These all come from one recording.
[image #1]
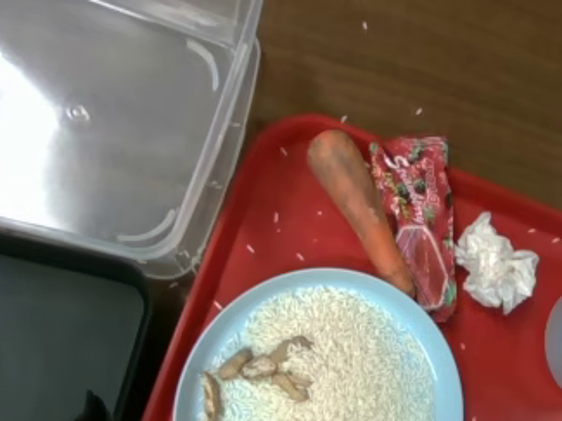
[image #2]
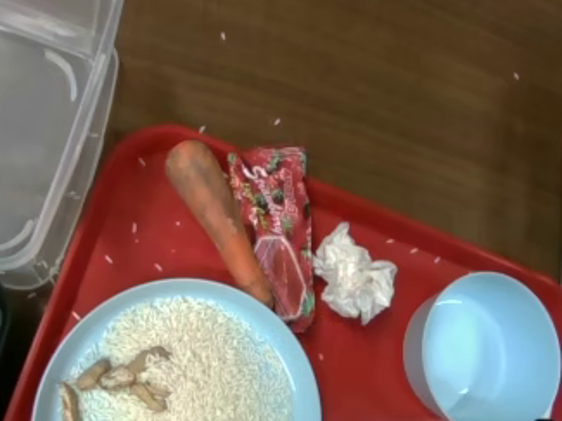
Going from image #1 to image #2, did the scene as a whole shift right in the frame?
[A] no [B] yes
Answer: [A] no
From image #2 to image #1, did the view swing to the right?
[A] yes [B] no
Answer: [B] no
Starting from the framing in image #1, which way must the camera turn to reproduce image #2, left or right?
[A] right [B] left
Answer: [A] right
